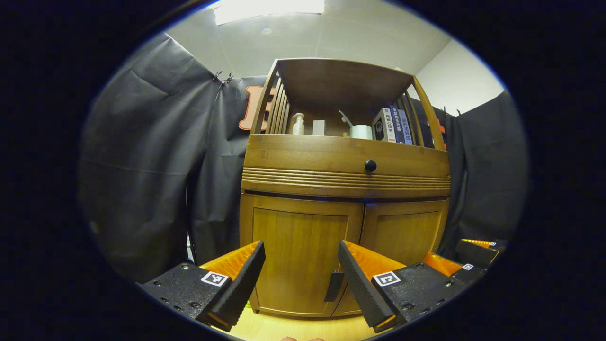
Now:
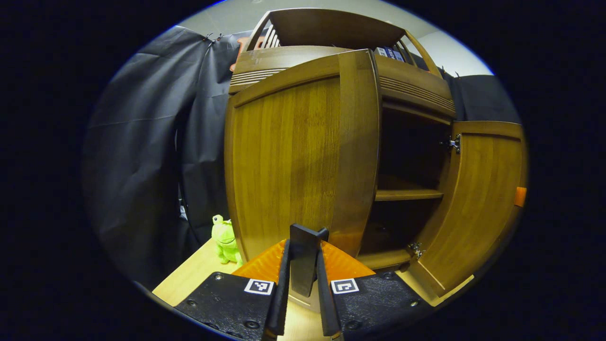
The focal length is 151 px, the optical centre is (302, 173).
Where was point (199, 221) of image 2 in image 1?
hidden
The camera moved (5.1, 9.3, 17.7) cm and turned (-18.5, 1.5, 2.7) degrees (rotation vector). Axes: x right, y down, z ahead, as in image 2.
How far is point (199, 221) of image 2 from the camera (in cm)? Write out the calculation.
Same point in image 1: hidden, so can't triangulate
Estimated depth ≈ 22.1 cm
